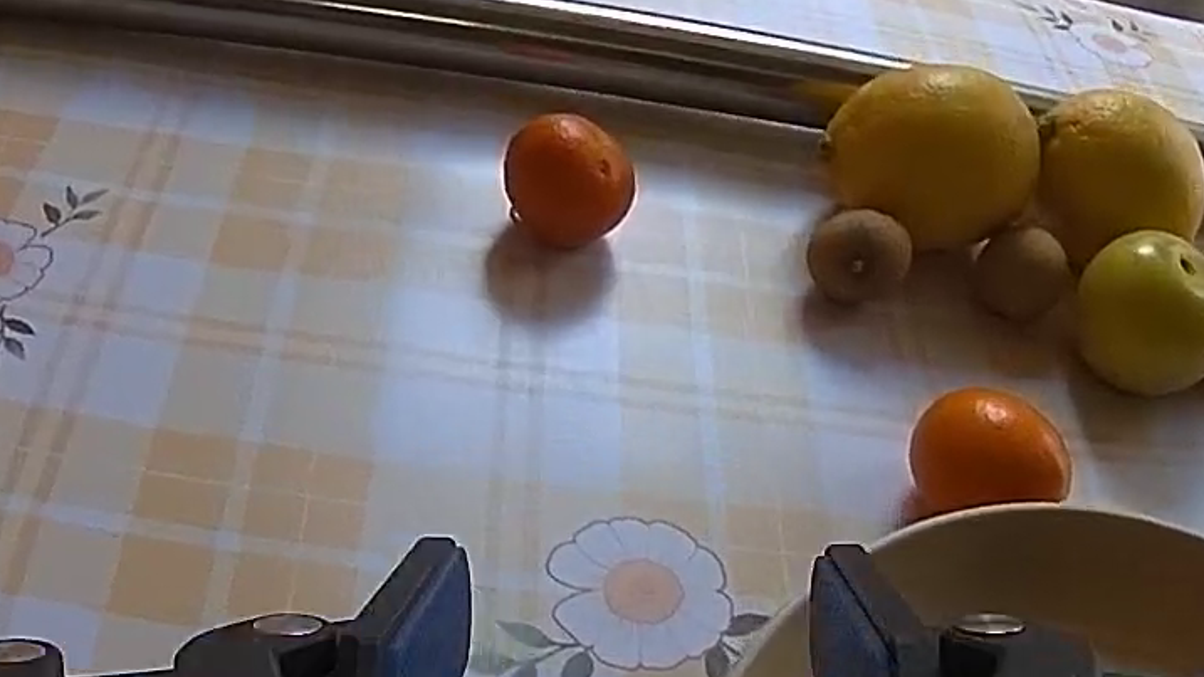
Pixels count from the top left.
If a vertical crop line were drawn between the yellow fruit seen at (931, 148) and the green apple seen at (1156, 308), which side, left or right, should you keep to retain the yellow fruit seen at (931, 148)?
left
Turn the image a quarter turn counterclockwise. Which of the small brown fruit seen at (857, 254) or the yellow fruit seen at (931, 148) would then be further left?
the yellow fruit
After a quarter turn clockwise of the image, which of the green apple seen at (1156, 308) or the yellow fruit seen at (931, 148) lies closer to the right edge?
the yellow fruit
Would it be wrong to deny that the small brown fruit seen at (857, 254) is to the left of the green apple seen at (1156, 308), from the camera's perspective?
yes
